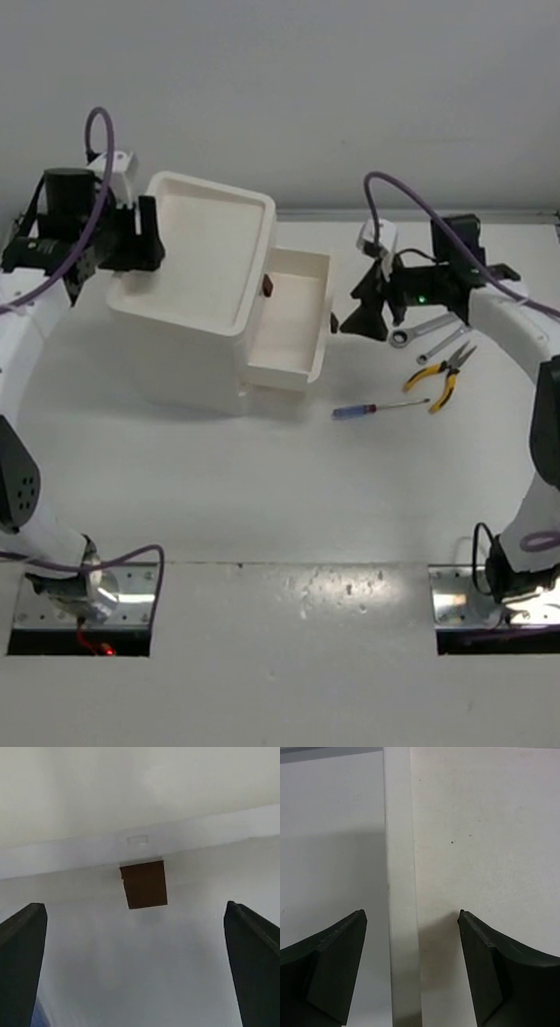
Tell me if the point at (141, 1013) is nearer to the camera than 17 cm.
[A] Yes
[B] No
-> [B]
What's the camera's distance to the point at (26, 960)?
[A] 12.8 cm
[B] 8.1 cm
-> [A]
Tell me if the point at (197, 974) is nearer to the camera than 14 cm.
[A] No
[B] Yes
-> [A]
Which has the larger distance to the camera, the point at (107, 974) or the point at (254, 806)?
[A] the point at (107, 974)
[B] the point at (254, 806)
-> [A]
Which lies at a shorter distance from the camera: the point at (197, 894) or the point at (13, 947)?
[A] the point at (197, 894)
[B] the point at (13, 947)
-> [B]
